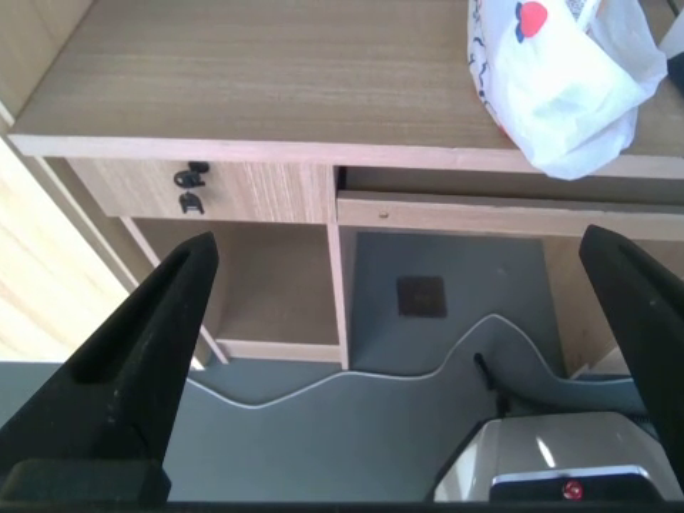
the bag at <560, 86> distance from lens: 34.6 centimeters
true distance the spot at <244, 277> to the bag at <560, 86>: 77.7 centimeters
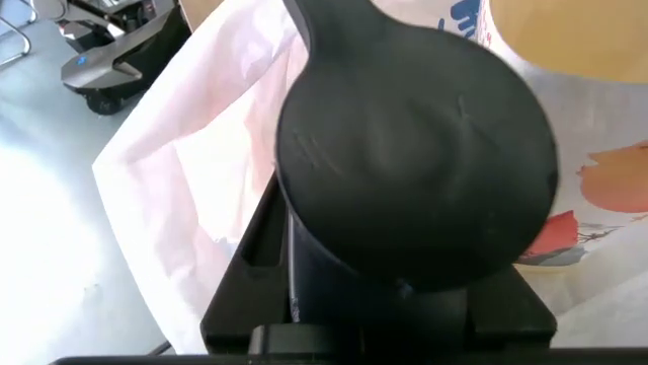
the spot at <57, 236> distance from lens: 121.5 centimeters
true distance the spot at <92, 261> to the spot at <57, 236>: 22.5 centimeters
